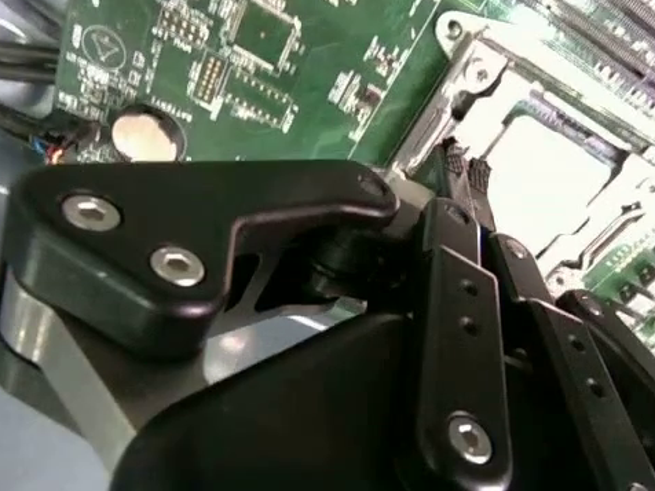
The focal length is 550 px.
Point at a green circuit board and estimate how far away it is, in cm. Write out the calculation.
Position in the image: (269, 66)
Edge pixels: (58, 69), (443, 69)
Apparent span = 443 - 58 = 385 px
Real span ~ 11.7 cm
Depth = focal length * real span / apparent span = 550 * 11.7 / 385 = 16.7 cm
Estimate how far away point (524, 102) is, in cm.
16.2
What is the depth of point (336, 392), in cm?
7.6
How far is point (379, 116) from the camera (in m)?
0.170
